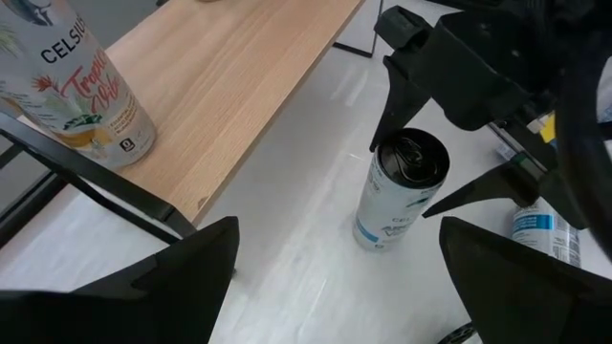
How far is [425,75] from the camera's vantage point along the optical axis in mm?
152

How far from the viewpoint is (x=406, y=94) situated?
224mm

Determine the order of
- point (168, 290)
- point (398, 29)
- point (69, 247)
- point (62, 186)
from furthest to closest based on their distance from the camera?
point (62, 186)
point (69, 247)
point (398, 29)
point (168, 290)

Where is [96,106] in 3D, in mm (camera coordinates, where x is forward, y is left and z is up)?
(189, 131, 42)

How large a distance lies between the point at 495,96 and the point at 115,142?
23.1 centimetres

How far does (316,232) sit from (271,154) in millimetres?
126

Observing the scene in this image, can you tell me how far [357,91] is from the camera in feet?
1.561

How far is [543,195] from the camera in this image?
165mm

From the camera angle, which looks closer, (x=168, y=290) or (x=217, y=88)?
(x=168, y=290)

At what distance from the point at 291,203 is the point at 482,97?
27.6cm

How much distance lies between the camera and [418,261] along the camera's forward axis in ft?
1.135

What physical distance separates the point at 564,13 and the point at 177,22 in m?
0.330

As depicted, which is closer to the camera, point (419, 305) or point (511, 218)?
point (419, 305)

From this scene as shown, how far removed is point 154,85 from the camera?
0.281 m

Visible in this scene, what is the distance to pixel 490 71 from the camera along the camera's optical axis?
0.127m

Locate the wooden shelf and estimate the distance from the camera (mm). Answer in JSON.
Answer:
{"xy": [206, 91], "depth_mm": 277}

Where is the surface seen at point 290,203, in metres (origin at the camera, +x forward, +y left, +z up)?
(0.383, 0.023, -0.034)

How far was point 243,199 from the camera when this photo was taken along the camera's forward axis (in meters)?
0.387
